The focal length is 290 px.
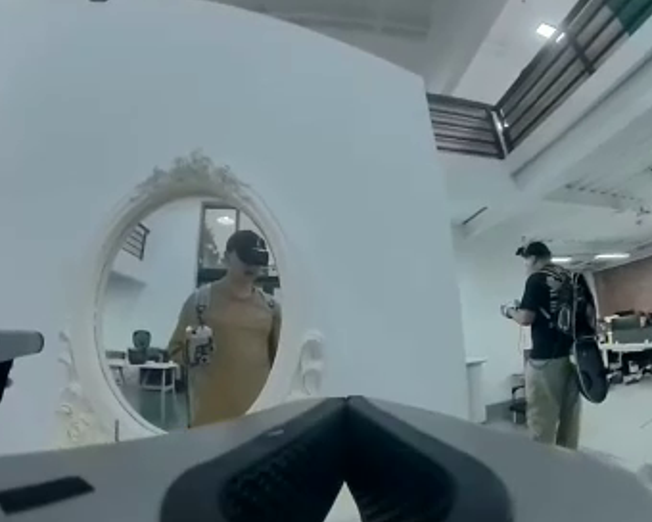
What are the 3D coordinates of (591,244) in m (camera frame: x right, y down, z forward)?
(4.560, -0.262, 3.854)

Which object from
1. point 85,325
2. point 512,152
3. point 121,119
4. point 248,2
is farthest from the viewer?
point 248,2

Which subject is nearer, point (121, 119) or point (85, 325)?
point (85, 325)

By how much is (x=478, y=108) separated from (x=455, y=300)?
3297 millimetres

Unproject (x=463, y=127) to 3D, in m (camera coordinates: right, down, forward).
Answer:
(1.492, -1.474, 2.809)

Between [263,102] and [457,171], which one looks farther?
[457,171]

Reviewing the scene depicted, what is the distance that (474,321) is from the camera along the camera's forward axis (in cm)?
351.8

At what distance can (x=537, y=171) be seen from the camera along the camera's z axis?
7.427 feet

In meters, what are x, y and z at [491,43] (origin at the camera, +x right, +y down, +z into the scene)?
(2.313, -3.126, 3.153)

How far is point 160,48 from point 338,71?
62.6cm

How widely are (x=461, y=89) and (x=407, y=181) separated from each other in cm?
446.2

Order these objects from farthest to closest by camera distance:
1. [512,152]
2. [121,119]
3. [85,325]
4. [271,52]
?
1. [512,152]
2. [271,52]
3. [121,119]
4. [85,325]

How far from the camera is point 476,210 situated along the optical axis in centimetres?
324.3

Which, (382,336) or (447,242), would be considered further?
(447,242)

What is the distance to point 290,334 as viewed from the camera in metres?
0.618

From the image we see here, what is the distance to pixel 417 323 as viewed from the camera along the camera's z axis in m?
0.677

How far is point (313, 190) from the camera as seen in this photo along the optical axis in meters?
0.725

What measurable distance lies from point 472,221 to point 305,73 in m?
3.448

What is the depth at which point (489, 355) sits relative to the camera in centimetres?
341.1

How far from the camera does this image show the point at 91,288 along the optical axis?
0.605m

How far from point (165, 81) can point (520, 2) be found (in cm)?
434.8

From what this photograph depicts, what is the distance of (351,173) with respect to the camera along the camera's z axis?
0.757m

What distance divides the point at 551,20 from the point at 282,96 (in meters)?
4.490
